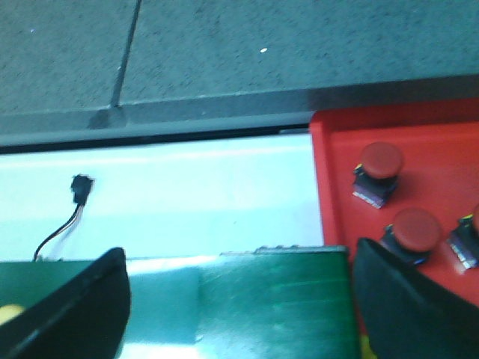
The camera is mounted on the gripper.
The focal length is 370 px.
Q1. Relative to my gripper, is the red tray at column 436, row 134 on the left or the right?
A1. right

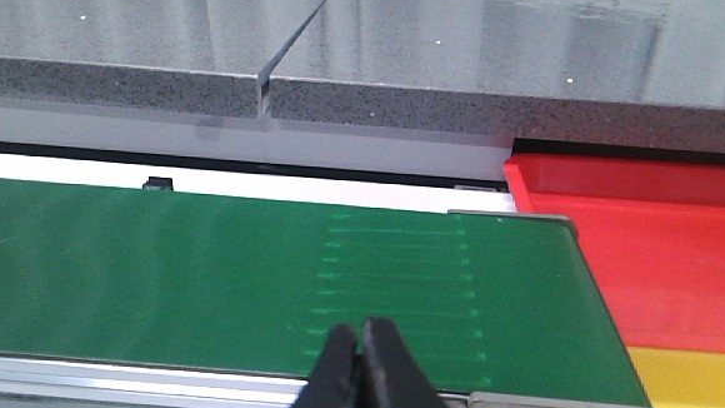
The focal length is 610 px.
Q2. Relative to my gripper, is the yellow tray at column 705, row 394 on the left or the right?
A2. right

